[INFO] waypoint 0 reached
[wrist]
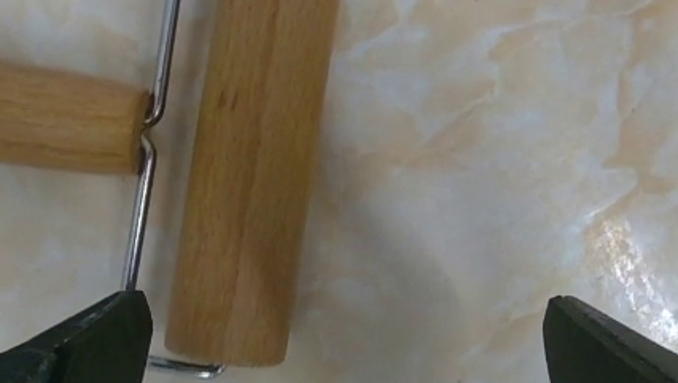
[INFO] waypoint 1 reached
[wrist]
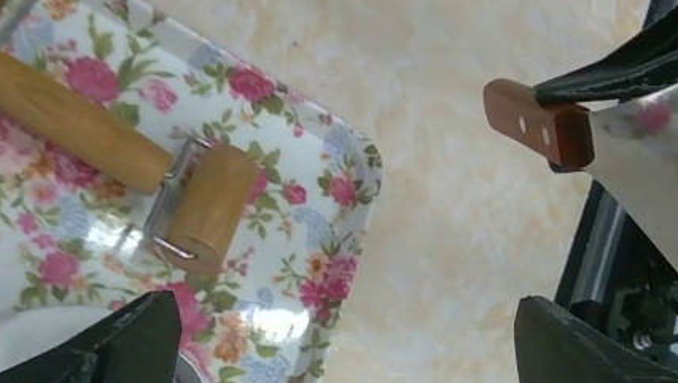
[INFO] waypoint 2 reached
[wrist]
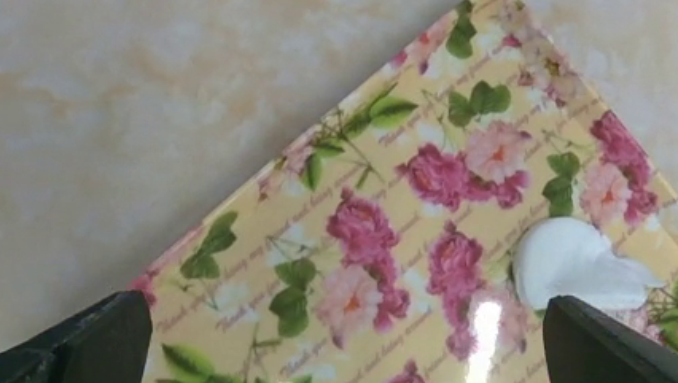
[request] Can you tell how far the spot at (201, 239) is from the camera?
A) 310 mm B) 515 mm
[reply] A
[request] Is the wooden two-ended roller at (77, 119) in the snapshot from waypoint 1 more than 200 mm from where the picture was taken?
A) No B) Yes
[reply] B
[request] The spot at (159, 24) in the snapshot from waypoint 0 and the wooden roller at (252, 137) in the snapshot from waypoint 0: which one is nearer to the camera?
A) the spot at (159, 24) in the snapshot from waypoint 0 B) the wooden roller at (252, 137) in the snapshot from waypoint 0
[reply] B
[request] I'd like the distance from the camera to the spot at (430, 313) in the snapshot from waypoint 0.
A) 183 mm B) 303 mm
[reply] A
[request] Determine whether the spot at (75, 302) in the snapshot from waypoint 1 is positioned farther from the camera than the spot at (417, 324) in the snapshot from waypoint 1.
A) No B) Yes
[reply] A
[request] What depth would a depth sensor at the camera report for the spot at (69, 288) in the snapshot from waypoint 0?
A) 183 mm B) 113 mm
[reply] A
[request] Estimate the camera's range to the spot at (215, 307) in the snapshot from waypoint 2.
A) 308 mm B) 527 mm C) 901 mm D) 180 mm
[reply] A
